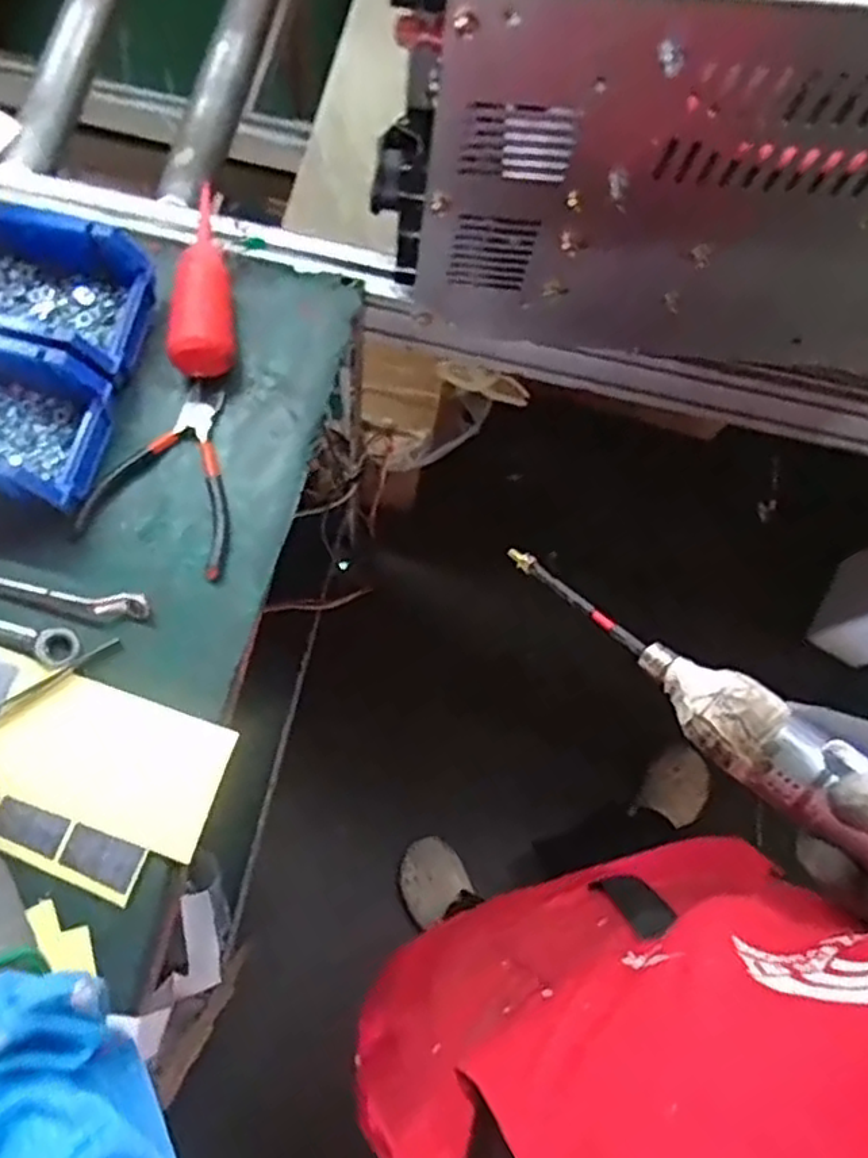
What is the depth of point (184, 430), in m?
0.620
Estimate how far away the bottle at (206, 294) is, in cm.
65.0
